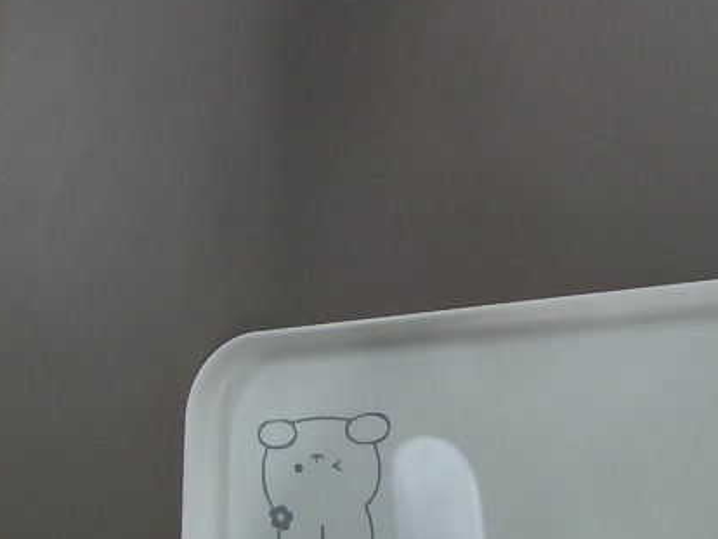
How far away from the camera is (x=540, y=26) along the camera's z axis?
0.331 m

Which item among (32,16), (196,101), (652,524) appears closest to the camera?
(652,524)

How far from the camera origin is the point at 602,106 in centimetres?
31.2

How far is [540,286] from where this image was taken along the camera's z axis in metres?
0.307

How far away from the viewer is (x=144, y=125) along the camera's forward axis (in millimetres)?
409

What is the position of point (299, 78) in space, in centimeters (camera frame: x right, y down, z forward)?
(-2.8, -9.0, 37.6)

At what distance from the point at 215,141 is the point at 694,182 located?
0.713 ft

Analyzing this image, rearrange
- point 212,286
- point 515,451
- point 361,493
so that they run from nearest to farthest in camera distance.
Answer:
point 515,451 → point 361,493 → point 212,286

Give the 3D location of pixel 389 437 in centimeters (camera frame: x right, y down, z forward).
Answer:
(1.2, 6.6, 31.7)

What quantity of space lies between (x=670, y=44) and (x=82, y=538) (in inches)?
12.96

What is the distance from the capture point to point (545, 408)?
0.294 m

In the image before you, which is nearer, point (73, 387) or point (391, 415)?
point (391, 415)

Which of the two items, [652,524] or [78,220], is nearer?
[652,524]

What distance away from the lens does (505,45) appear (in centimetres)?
33.5

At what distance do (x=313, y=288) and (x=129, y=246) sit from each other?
10.6 cm

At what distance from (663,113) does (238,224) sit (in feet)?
0.620

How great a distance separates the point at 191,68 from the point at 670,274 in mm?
252

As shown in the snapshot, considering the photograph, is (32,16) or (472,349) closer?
(472,349)

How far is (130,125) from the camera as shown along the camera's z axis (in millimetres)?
413

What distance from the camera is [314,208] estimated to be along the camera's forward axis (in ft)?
1.170

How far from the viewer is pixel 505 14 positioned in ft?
1.110

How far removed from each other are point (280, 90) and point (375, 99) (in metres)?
0.051

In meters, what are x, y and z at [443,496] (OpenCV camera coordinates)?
(0.016, 0.043, 0.153)
